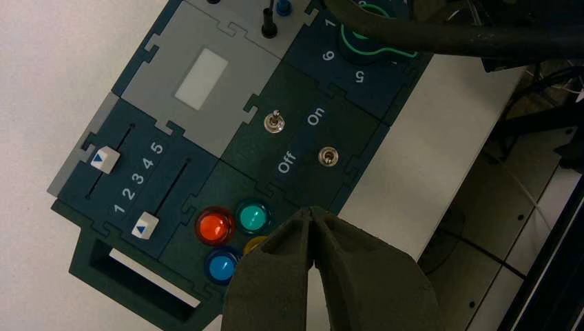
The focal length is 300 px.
Q1. Can you tell how far the surface at (30, 263) is from the camera? Answer in a sentence.
A1. Judging by eye, the surface at (30, 263) is 33.2 cm from the camera.

Q2. Please compare the surface at (328, 107) and the surface at (418, 98) and say which is nearer to the camera. Answer in a sentence.
A2. In this photo, of the surface at (328, 107) and the surface at (418, 98), the one closer to the camera is the surface at (328, 107).

Q3. Need the closer of the surface at (512, 194) and the surface at (257, 307) to the camera. Answer in a sentence.
A3. For the surface at (512, 194) versus the surface at (257, 307), closer to the camera is the surface at (257, 307).

